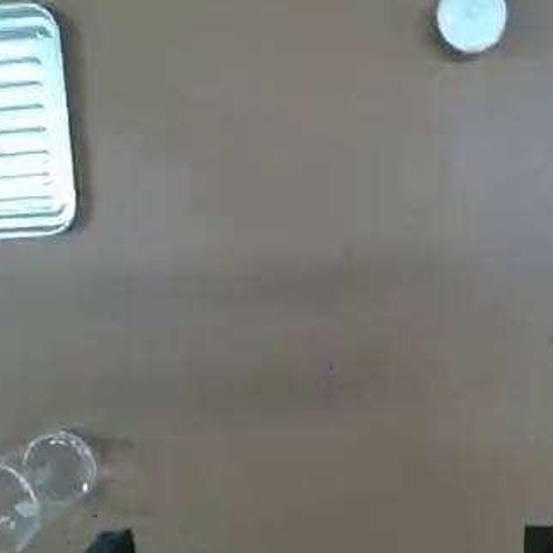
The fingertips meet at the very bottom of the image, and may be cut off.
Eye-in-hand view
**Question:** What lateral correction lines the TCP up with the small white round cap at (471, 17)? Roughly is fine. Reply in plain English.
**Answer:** For the small white round cap at (471, 17): 8 cm to the right.

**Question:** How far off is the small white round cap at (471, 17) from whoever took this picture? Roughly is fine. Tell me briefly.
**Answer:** About 49 cm from the camera.

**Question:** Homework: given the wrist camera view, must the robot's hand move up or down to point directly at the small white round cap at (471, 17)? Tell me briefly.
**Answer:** Up from the camera's view.

